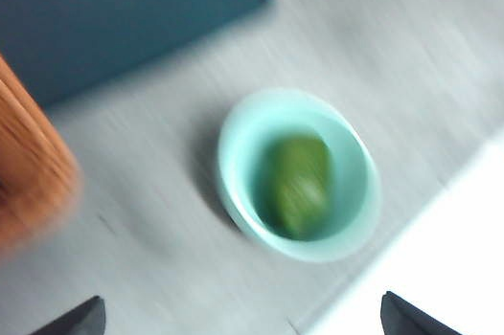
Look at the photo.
How far apart sideways are the gripper tips and the wicker basket at (x=4, y=172), and in what direction?
A) 15 cm right
B) 15 cm left
B
If the end effector should aim straight at the teal bowl at (x=272, y=115), what in-plane move is needed?
A) 2 cm right, 2 cm up
B) 2 cm left, 2 cm up
A
What is the depth gap between the gripper fingertips and the teal bowl at (x=272, y=115), along the approach direction only?
A) 42 cm
B) 13 cm
C) 23 cm
C
How far should the end effector advance along its axis to be level with the wicker basket at (x=4, y=172)?
A) 10 cm
B) 15 cm
B
